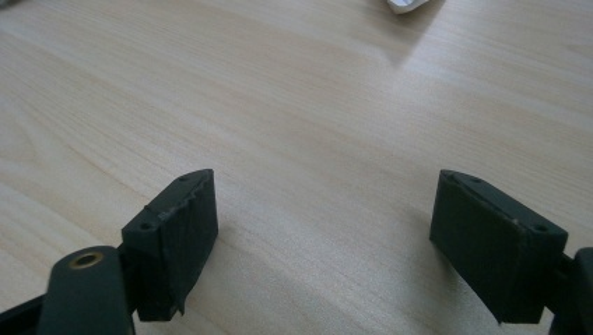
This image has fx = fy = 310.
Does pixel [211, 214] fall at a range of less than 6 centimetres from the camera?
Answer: No
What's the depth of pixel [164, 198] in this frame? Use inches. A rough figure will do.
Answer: 3 inches or so.
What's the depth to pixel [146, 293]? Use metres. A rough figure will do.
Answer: I'd estimate 0.06 metres.
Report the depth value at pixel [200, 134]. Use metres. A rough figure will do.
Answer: Roughly 0.13 metres.
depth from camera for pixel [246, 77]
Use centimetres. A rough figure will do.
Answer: 15 centimetres.
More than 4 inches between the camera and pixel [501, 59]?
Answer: Yes
